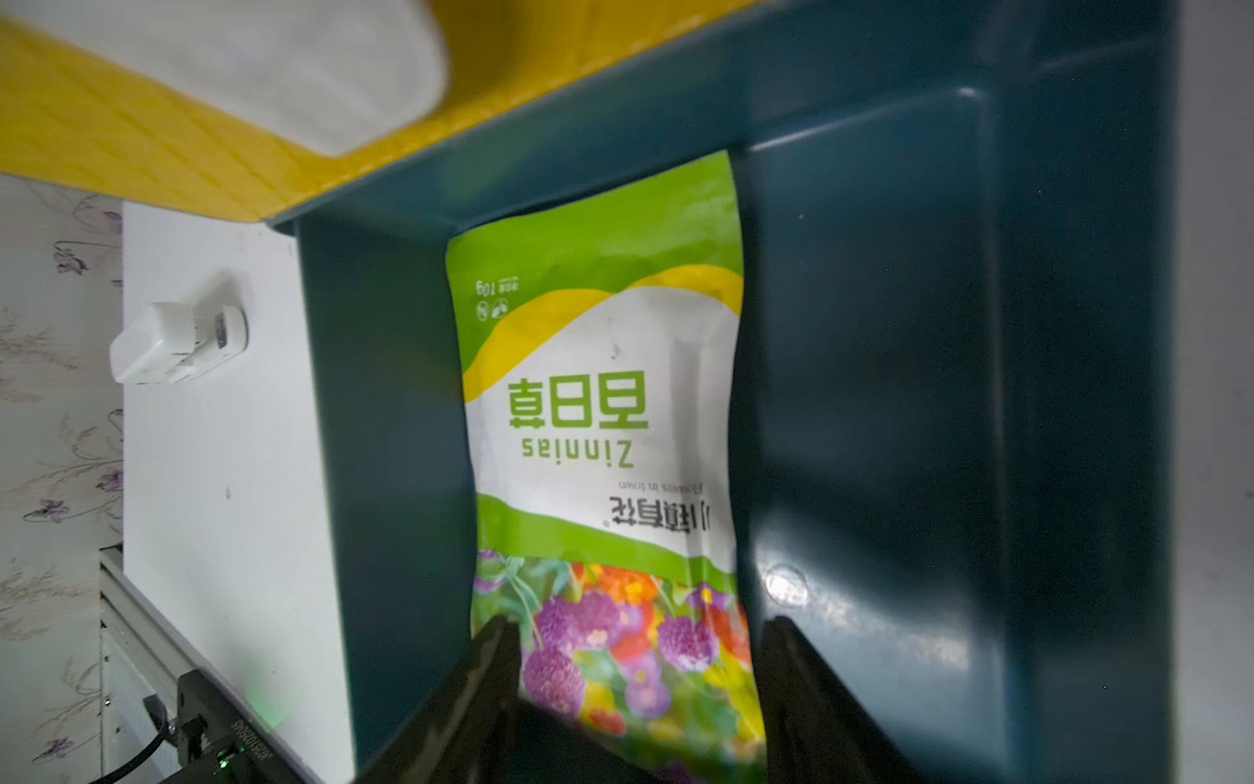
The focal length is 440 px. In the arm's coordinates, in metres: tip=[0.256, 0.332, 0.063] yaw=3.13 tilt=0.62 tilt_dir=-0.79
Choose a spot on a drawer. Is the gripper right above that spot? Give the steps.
Drawer: at (882, 408)
Spot straight below the gripper: (698, 562)
Gap right in the image ≈ 0.048 m
Gap up in the image ≈ 0.046 m
Image right, in the arm's axes = (cos(yaw), sin(yaw)) = (cos(3.13), sin(3.13)) = (-1.000, 0.012)
Image up, in the arm's axes = (-sin(yaw), cos(yaw)) = (-0.012, -1.000)
Move = gap right · image right + gap up · image up = 0.048 · (-1.000, 0.012) + 0.046 · (-0.012, -1.000) = (-0.049, -0.045) m
New position = tip + move = (0.256, 0.332) + (-0.049, -0.045) = (0.207, 0.287) m
Length of the move = √((-0.049)² + (-0.045)²) = 0.067 m
Lined up (within 0.02 m)? 0.067 ≥ 0.02, so no
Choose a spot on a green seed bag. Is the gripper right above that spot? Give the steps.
Green seed bag: at (604, 408)
Spot straight below the gripper: (698, 562)
Gap right in the image ≈ -0.031 m
Gap up in the image ≈ 0.044 m
Image right, in the arm's axes = (cos(yaw), sin(yaw)) = (cos(3.13), sin(3.13)) = (-1.000, 0.012)
Image up, in the arm's axes = (-sin(yaw), cos(yaw)) = (-0.012, -1.000)
Move = gap right · image right + gap up · image up = -0.031 · (-1.000, 0.012) + 0.044 · (-0.012, -1.000) = (0.030, -0.044) m
New position = tip + move = (0.256, 0.332) + (0.030, -0.044) = (0.286, 0.288) m
Length of the move = √(0.030² + (-0.044)²) = 0.053 m
Lined up (within 0.02 m)? 0.053 ≥ 0.02, so no
